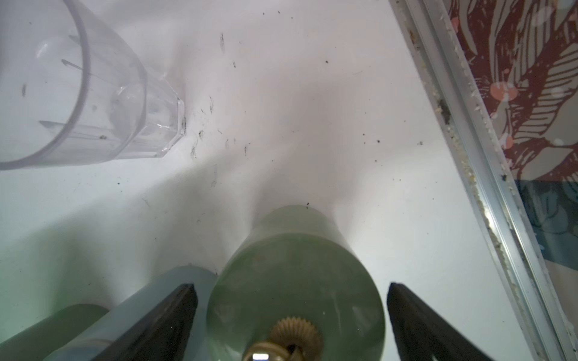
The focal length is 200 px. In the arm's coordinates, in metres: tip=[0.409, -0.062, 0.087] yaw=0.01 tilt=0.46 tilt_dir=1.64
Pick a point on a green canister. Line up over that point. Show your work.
Green canister: at (300, 247)
Spot straight below the gripper: (291, 294)
Error right in the image: about 0.004 m
Error up in the image: about 0.024 m
Image right, in the arm's axes = (cos(yaw), sin(yaw)) = (cos(0.01), sin(0.01)) = (1.000, 0.010)
Image up, in the arm's axes = (-sin(yaw), cos(yaw)) = (-0.010, 1.000)
Move = error right * image right + error up * image up = 0.004 * (1.000, 0.010) + 0.024 * (-0.010, 1.000) = (0.004, 0.024) m
Goal = tip + move = (0.409, -0.062) + (0.004, 0.024) = (0.413, -0.038) m
Distance to move = sqrt(0.004^2 + 0.024^2) = 0.024 m
Lined up before moving (within 0.02 m)? 0.024 >= 0.02, so no
